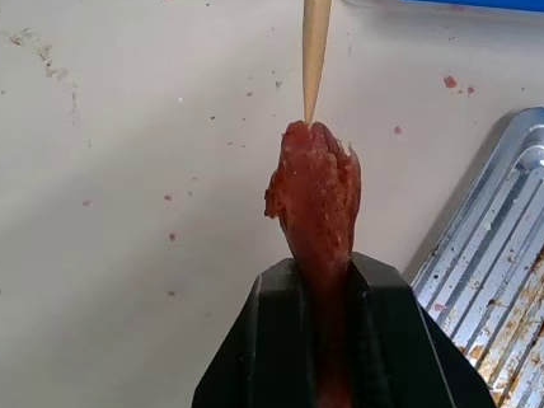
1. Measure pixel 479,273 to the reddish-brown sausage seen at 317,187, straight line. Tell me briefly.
From pixel 479,273 to the reddish-brown sausage seen at 317,187 it is 10.7 cm.
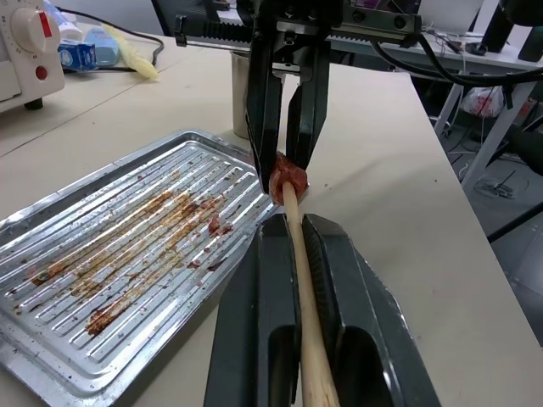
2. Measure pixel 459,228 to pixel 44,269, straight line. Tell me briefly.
From pixel 459,228 to pixel 44,269 it is 30.5 cm.
